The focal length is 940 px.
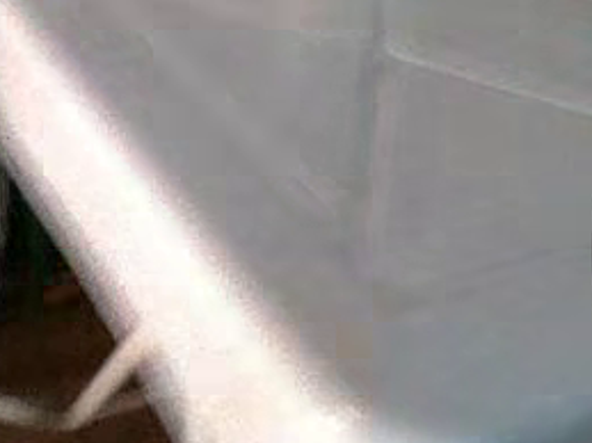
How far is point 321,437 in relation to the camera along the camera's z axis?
0.499 ft

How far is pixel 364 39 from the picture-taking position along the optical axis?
0.907 feet

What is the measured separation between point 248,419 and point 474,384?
0.039 meters

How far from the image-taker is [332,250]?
18.8 centimetres

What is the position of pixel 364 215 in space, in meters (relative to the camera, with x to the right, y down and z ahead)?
(0.015, -0.002, 0.200)

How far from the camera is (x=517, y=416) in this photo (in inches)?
6.33

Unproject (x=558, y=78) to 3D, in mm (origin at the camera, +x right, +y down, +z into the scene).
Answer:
(78, -43, 276)

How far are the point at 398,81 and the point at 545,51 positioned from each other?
6.2cm

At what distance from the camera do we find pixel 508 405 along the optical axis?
161 millimetres

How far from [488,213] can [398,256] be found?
1.17 inches

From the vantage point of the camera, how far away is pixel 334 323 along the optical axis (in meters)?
0.170

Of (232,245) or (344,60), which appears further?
(344,60)

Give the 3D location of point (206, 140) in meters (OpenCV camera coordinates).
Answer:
(-0.021, -0.019, 0.214)

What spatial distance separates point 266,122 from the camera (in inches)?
8.86

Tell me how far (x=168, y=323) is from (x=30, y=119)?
0.272ft

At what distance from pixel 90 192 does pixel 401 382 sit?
85 mm

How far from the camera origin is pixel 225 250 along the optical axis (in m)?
0.183

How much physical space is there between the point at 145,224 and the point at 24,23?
0.309ft

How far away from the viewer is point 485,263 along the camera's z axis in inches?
7.57
